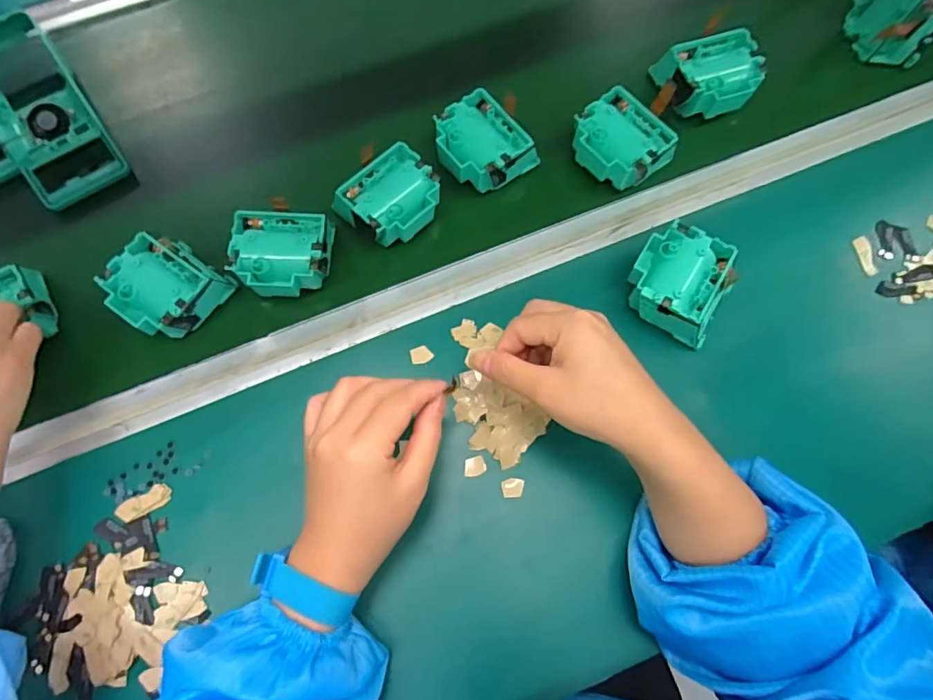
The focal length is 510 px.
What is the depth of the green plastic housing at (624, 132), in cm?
45.2
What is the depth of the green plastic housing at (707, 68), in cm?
47.7
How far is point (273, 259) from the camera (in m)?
0.41
